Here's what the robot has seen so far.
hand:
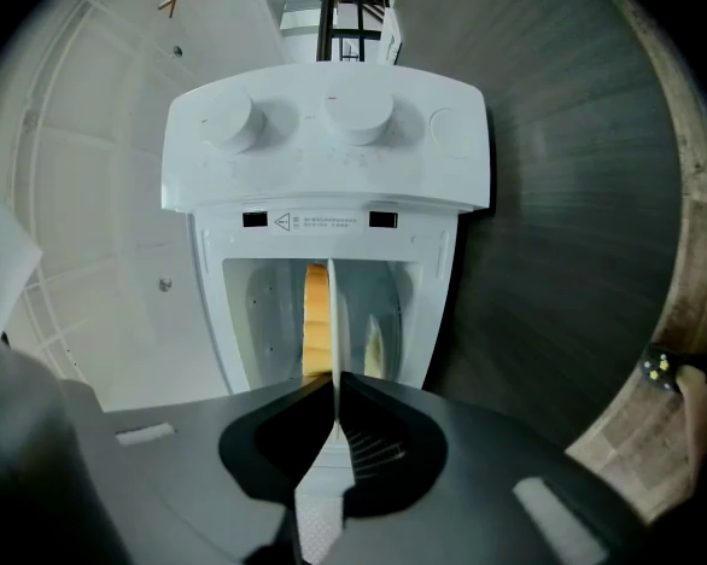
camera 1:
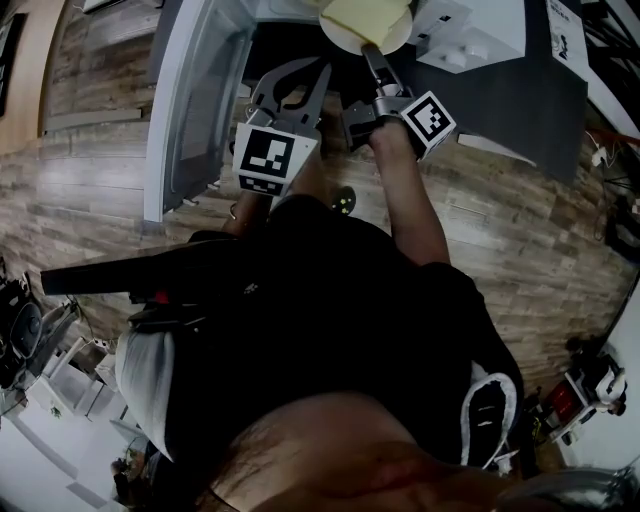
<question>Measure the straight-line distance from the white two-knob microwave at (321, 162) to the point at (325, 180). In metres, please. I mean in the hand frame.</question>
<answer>~0.011m</answer>
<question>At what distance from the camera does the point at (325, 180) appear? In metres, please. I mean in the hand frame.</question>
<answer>~0.105m</answer>
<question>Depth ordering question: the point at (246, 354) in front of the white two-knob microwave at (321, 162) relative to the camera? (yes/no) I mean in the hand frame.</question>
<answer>no</answer>
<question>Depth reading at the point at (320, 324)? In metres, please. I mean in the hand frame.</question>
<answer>~0.115m</answer>
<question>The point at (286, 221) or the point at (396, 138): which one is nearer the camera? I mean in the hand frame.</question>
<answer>the point at (396, 138)</answer>
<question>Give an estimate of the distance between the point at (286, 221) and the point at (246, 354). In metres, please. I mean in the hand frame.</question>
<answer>~0.157m</answer>
